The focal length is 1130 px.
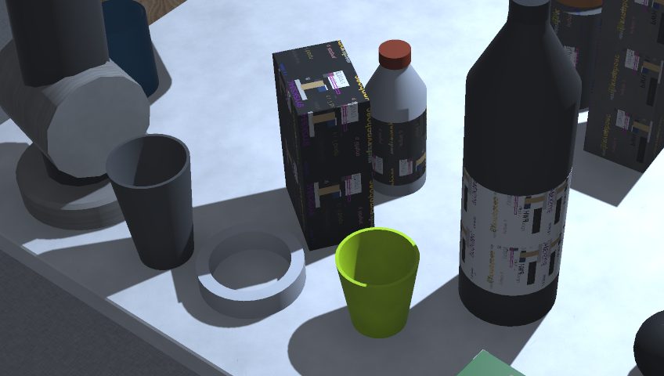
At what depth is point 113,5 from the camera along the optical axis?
124.2 cm

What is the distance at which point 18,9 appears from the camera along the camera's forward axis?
3.207ft

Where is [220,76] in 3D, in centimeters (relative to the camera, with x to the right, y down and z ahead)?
(-12.7, -12.7, 128.2)

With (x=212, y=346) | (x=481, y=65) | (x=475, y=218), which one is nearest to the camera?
(x=481, y=65)

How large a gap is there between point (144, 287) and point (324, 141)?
222 millimetres

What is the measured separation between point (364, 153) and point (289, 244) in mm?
113

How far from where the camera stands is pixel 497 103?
0.834 meters

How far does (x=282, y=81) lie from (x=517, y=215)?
248mm

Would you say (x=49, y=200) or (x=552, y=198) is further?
(x=49, y=200)

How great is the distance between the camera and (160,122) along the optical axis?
122.4 centimetres

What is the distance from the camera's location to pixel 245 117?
4.013 ft

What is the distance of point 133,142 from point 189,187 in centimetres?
6.8

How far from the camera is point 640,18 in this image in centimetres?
101.9

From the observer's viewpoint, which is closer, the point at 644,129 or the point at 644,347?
the point at 644,347

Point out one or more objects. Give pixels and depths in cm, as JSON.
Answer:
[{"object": "bottle", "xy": [398, 122], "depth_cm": 105.4}, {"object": "cup", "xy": [377, 267], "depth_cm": 99.7}, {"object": "box", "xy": [325, 142], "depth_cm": 98.3}]

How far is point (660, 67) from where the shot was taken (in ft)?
3.404

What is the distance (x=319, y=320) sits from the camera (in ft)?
3.285

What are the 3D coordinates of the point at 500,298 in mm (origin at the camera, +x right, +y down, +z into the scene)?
(144, 94, 963)
